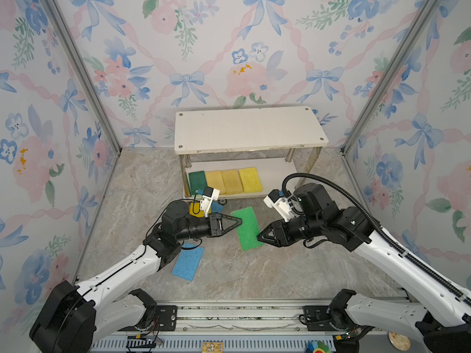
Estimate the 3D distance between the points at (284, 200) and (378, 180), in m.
0.64
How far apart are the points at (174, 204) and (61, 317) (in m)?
0.31
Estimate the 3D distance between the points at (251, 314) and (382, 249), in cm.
48.4
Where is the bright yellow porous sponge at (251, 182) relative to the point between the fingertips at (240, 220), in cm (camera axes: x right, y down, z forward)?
7.2, -10.3, 29.6
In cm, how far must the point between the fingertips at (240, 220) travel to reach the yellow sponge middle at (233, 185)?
29.7
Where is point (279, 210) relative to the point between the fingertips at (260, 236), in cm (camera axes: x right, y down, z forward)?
4.1, -8.4, -5.2
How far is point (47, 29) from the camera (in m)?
0.77
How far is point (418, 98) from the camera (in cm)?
82.6
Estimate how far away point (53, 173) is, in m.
0.78
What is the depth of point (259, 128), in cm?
82.1
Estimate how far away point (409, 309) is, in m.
0.52
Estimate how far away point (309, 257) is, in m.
0.89
